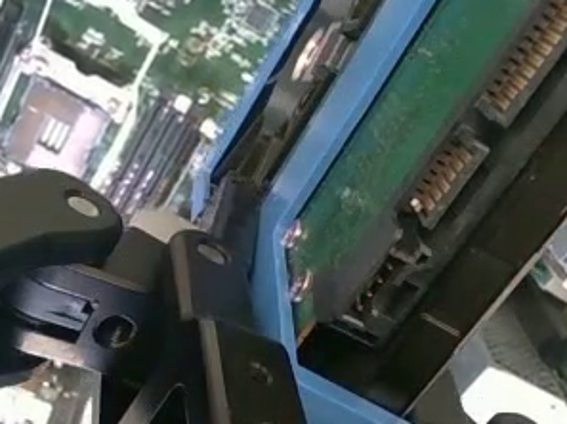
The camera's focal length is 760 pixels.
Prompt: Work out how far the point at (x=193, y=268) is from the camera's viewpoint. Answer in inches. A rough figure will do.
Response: 4 in.

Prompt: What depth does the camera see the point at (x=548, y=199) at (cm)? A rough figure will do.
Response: 10 cm.

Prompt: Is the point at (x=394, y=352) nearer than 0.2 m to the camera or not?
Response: Yes.

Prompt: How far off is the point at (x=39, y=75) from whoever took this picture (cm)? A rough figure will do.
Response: 45 cm.

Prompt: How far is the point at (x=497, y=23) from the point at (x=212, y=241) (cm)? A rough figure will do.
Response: 5 cm.

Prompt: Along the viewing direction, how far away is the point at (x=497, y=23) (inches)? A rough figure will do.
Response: 4 in.

